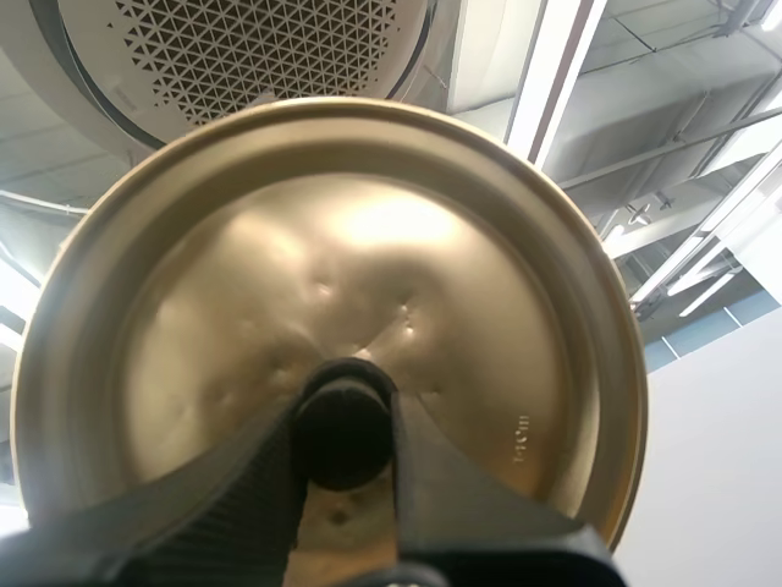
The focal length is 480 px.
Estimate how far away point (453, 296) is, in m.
0.142
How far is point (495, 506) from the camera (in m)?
0.062
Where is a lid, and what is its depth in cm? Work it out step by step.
Location: (306, 232)
Edges: (40, 305), (635, 327)
Size in pixels = sqrt((635 - 40)^2 + (327 - 305)^2) = 595 px
Physical size: about 16.7 cm
Distance = focal length * physical size / size in pixels = 480 * 16.7 / 595 = 13.5 cm
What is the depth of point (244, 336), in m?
0.139
